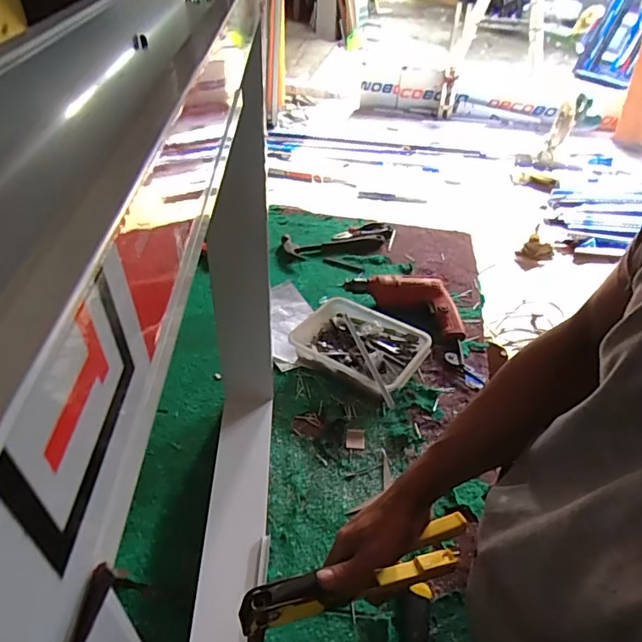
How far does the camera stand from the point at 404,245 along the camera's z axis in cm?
127.8

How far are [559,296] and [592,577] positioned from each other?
235.3cm

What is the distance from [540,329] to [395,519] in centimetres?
180.2

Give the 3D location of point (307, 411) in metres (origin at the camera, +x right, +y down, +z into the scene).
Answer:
(-0.023, 0.152, 0.831)

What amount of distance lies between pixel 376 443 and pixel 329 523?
0.154 meters

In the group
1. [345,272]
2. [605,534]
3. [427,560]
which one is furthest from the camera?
[345,272]

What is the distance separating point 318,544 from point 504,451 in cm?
30.2

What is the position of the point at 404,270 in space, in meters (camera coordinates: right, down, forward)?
(0.197, -0.117, 1.189)

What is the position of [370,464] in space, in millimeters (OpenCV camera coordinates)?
(75, 219, 751)

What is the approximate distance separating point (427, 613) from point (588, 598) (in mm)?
383

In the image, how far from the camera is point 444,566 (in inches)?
21.54

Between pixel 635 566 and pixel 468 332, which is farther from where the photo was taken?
pixel 468 332

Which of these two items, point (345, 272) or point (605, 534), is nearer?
point (605, 534)

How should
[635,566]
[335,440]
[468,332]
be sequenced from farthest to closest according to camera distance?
[468,332], [335,440], [635,566]

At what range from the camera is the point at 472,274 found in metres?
1.188

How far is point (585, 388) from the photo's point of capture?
44.6 cm

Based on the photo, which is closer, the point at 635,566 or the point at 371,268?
the point at 635,566

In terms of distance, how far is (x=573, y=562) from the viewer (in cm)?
26.4

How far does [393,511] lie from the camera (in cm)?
48.2

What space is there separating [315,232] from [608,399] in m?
1.082

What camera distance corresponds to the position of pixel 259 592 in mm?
475

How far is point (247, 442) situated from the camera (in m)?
0.758

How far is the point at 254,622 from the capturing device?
466mm
